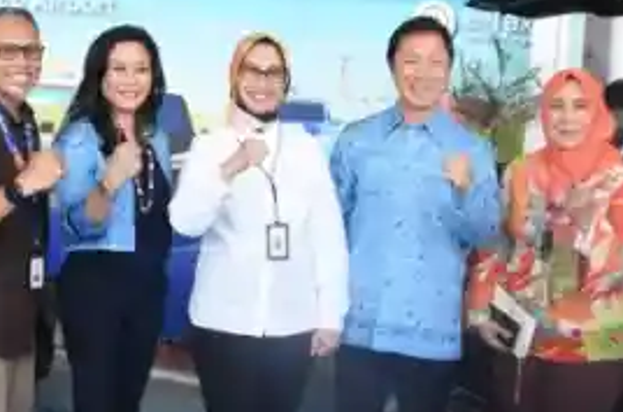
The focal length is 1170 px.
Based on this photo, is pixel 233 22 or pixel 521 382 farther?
pixel 233 22

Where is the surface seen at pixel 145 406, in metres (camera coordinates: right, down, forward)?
(-0.71, 0.85, 4.92)

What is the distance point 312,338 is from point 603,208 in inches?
33.0

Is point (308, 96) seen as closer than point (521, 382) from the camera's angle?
No

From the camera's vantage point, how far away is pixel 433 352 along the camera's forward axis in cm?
315

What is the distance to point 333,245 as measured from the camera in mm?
3069

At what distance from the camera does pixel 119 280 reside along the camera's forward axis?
2.94 m

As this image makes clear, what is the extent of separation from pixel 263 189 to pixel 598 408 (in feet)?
3.58

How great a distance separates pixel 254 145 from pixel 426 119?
516mm

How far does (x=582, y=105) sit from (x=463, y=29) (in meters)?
2.52

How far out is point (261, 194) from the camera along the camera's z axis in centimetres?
298

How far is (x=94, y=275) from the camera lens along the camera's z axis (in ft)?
9.60

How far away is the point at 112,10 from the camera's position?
517 centimetres

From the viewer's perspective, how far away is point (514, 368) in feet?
11.2

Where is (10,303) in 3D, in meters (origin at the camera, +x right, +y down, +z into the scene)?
(-0.74, 0.24, 2.82)

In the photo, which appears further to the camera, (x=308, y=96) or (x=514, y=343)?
(x=308, y=96)

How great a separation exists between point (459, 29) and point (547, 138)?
2.45 m

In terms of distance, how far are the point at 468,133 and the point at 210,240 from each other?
2.52 feet

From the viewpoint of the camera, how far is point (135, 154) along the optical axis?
283 cm

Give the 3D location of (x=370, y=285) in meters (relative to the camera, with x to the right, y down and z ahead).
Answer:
(0.16, 0.21, 3.15)

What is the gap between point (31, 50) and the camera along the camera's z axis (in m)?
2.86
